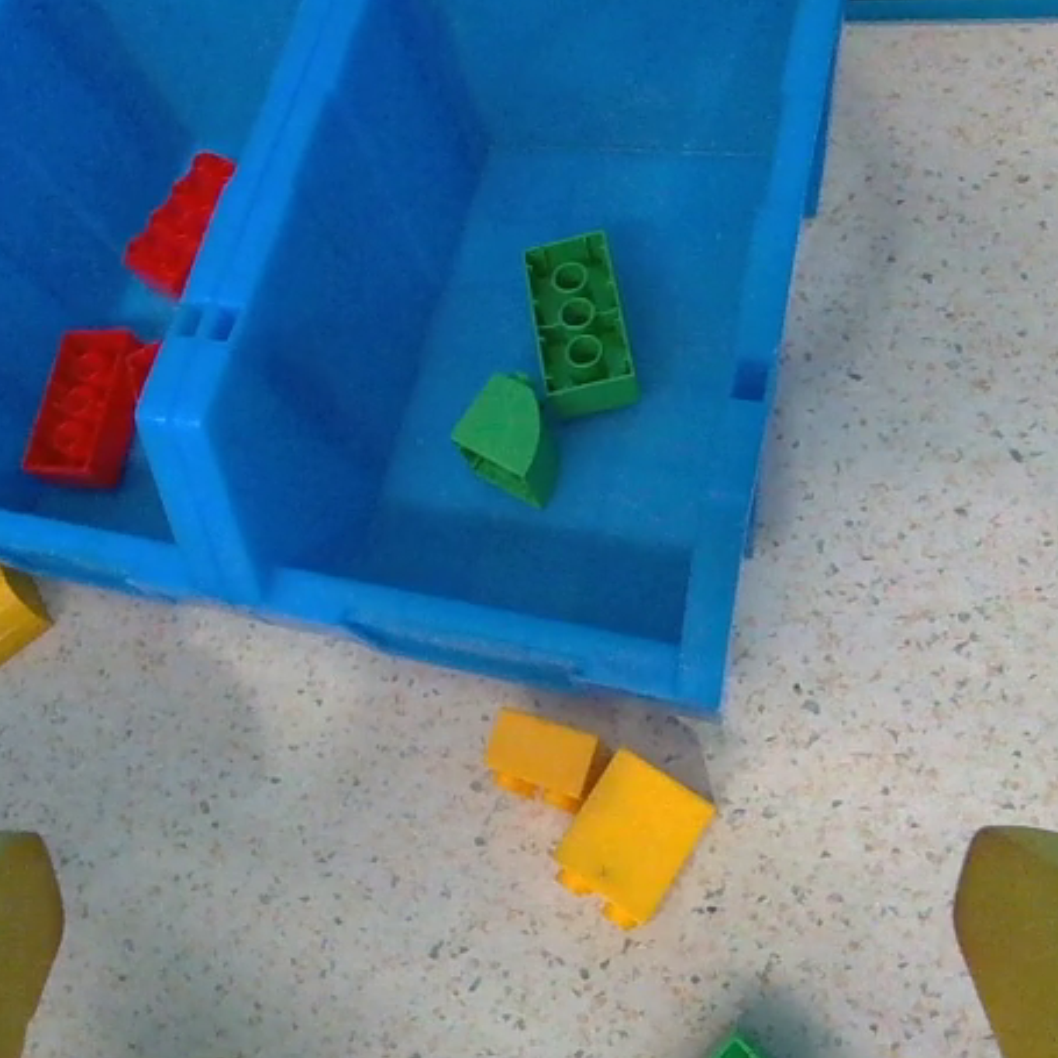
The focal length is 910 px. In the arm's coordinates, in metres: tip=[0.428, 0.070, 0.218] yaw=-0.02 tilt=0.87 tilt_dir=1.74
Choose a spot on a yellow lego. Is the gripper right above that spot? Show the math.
Yellow lego: pixel (624, 849)
Going straight down, the gripper lands at: (646, 897)
Error right in the picture ≈ -0.005 m
Error up in the picture ≈ 0.013 m
Picture right, in the arm's axes = (cos(yaw), sin(yaw)) = (cos(-0.02), sin(-0.02)) = (1.000, -0.020)
Picture up, in the arm's axes = (-sin(yaw), cos(yaw)) = (0.020, 1.000)
Move = error right × picture right + error up × picture up = -0.005 × (1.000, -0.020) + 0.013 × (0.020, 1.000) = (-0.005, 0.013) m
Target = tip + move = (0.428, 0.070) + (-0.005, 0.013) = (0.423, 0.083) m
Distance to move = √((-0.005)² + 0.013²) = 0.014 m
Lined up (within 0.02 m)? 0.014 < 0.02, so yes
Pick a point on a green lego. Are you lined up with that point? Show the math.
Green lego: pixel (589, 377)
Going straight down, the gripper lands at: (646, 897)
Error right in the picture ≈ -0.008 m
Error up in the picture ≈ 0.172 m
Picture right, in the arm's axes = (cos(yaw), sin(yaw)) = (cos(-0.02), sin(-0.02)) = (1.000, -0.020)
Picture up, in the arm's axes = (-sin(yaw), cos(yaw)) = (0.020, 1.000)
Move = error right × picture right + error up × picture up = -0.008 × (1.000, -0.020) + 0.172 × (0.020, 1.000) = (-0.005, 0.172) m
Target = tip + move = (0.428, 0.070) + (-0.005, 0.172) = (0.423, 0.242) m
Distance to move = √((-0.005)² + 0.172²) = 0.172 m
Lined up (within 0.02 m)? 0.172 ≥ 0.02, so no
